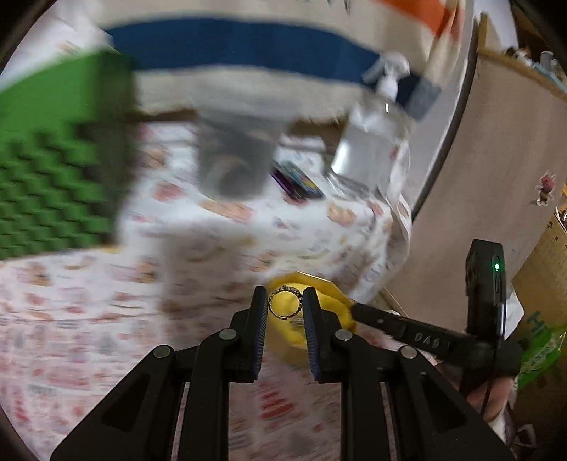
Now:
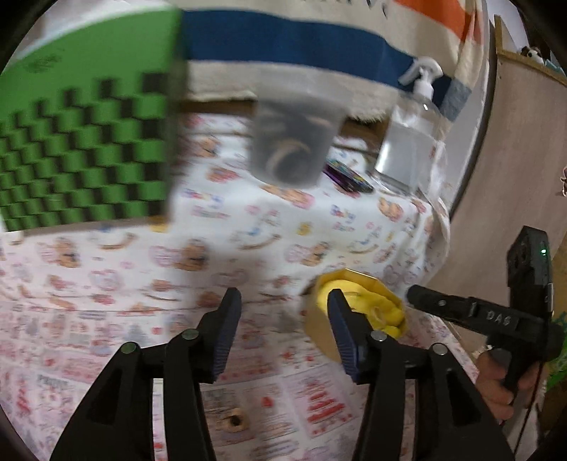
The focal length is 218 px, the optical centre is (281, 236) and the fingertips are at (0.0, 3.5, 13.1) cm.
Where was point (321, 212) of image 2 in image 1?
[263, 225]
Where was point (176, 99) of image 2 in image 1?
[123, 112]
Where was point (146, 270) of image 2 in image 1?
[107, 285]
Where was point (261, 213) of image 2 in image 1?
[203, 231]
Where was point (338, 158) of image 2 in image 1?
[292, 159]
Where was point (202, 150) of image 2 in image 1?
[152, 160]
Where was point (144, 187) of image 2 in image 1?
[90, 222]
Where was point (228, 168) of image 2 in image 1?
[175, 182]
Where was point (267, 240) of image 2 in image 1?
[212, 253]
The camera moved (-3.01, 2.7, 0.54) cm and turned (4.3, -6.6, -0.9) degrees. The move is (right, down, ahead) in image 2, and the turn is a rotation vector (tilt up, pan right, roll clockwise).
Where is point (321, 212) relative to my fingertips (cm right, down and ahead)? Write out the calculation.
In image 1: (263, 225)
Lens distortion: small
With the camera's turn undone = (263, 225) rotated by (-4.3, 6.6, 0.9) degrees = (288, 241)
Parallax in x = 288 - 321 = -33 px
Pixels from centre = 288 - 281 = 7 px
Depth = (focal length * move right - pixels from centre * move ahead) / parallax = (218 * (-3.01) - 7 * 0.54) / (-33) = (-656.18 - 3.78) / (-33) = -659.96 / (-33) = 20.0 cm
Right of the camera = (x - centre x) * depth / focal length = (321 - 281) * 20.0 / 218 = 3.7 cm
Down from the camera = (y - centre y) * depth / focal length = (212 - 236) * 20.0 / 218 = -2.2 cm
From the fingertips = (right, down, depth) - fingertips = (3.7, -2.2, 20.0) - (0.0, 3.5, 13.1) = (3.7, -5.7, 6.9) cm
Between the fingers? no
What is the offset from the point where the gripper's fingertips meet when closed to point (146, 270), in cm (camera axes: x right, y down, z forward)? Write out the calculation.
In image 1: (107, 285)
Lens distortion: too large to triangulate
Depth: about 16.9 cm
Right of the camera: about -12.3 cm
Down from the camera: about 3.1 cm
From the fingertips = (right, down, depth) - fingertips = (-12.3, 3.1, 16.9) - (0.0, 3.5, 13.1) = (-12.3, -0.4, 3.8) cm
Between the fingers? no
